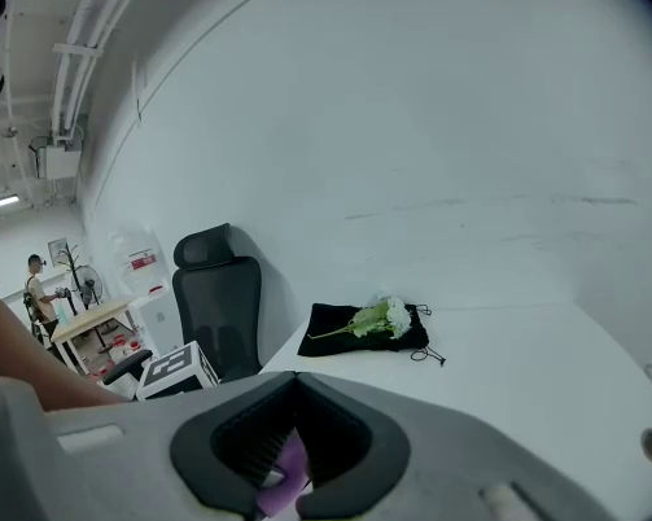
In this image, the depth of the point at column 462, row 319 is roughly 19.3 in.
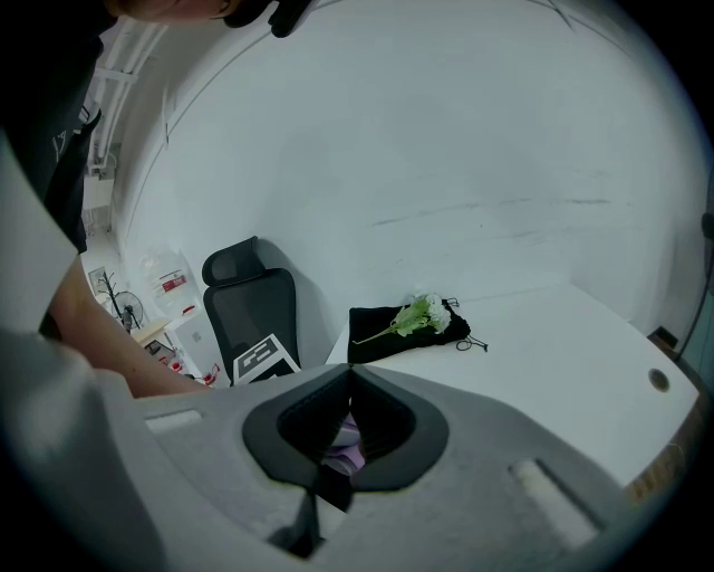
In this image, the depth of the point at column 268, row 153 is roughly 19.8 in.
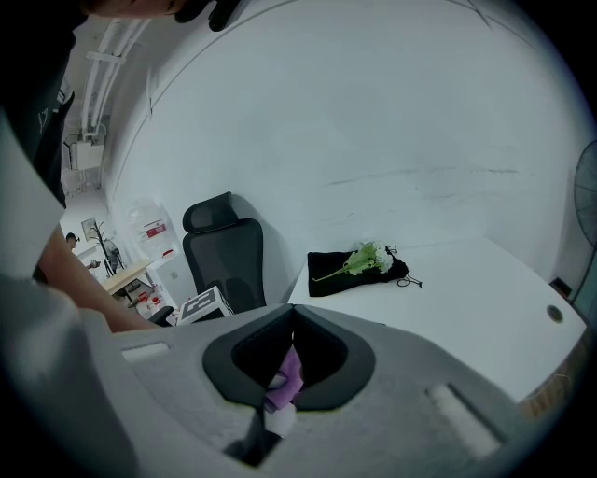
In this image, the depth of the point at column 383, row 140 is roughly 16.0 in.
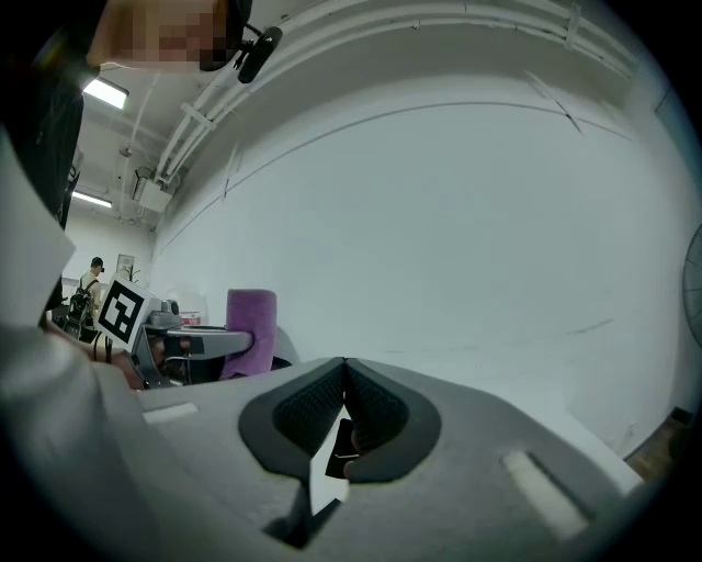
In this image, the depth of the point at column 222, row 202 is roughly 43.3 in.
